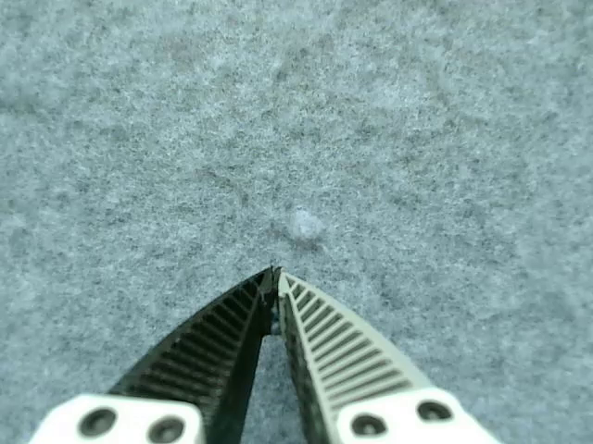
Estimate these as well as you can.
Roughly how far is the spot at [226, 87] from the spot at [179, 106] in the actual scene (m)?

0.017m.

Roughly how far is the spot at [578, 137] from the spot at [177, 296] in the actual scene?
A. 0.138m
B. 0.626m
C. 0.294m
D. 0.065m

A. 0.138m

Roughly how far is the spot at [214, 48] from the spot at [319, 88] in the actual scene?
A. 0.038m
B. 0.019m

A. 0.038m

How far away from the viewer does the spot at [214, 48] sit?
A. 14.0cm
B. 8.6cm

A. 14.0cm

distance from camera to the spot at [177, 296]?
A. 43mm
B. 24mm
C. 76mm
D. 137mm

D. 137mm

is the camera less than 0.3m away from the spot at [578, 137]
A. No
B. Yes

B. Yes

